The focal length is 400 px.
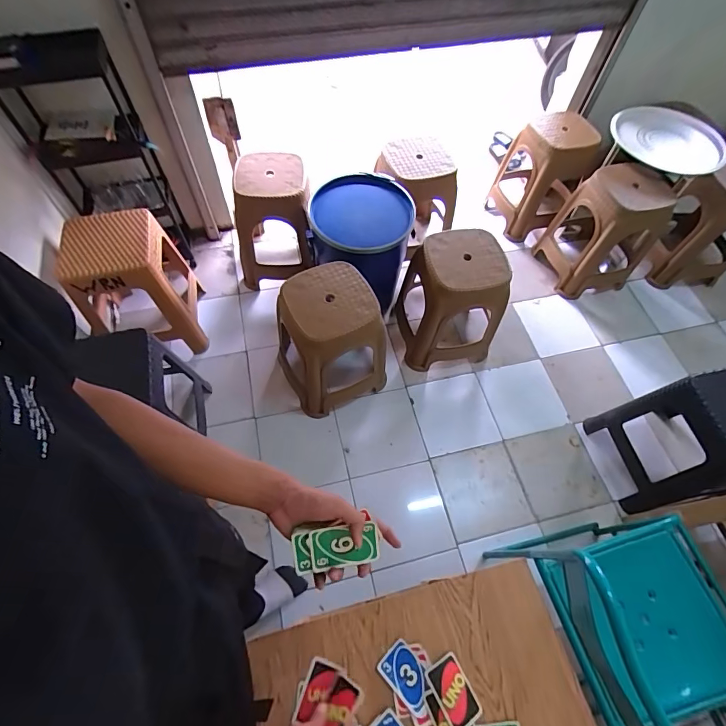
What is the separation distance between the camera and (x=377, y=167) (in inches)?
66.17

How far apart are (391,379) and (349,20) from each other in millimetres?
1303

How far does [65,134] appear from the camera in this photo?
4.407ft

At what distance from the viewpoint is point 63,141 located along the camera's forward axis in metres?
1.320

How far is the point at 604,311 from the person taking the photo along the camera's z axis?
6.272 ft

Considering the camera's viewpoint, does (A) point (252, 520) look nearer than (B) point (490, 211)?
Yes

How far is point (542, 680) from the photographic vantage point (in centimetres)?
62.0

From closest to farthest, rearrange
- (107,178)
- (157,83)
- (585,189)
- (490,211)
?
(157,83)
(107,178)
(585,189)
(490,211)

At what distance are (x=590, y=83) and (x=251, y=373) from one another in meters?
1.994

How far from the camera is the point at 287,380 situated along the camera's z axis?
5.002 feet

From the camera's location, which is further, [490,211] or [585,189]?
[490,211]

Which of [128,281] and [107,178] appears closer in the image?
[128,281]

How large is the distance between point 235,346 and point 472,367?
97.3cm

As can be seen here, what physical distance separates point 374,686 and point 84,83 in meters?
1.712

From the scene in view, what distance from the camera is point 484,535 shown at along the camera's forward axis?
135.0 cm

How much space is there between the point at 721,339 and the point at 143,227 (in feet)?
7.979

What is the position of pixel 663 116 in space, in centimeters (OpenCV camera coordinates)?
(131.4, -107.9, 175.4)

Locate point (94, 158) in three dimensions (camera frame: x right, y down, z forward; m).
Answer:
(-0.896, -0.682, 1.339)

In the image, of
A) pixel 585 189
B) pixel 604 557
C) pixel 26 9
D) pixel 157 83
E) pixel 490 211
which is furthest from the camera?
pixel 490 211

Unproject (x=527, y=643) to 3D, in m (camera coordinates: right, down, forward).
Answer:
(0.262, 0.448, 0.639)

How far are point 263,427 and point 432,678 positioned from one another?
1.045 metres

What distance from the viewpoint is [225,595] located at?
49.5 cm

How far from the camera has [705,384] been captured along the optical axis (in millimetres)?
1151
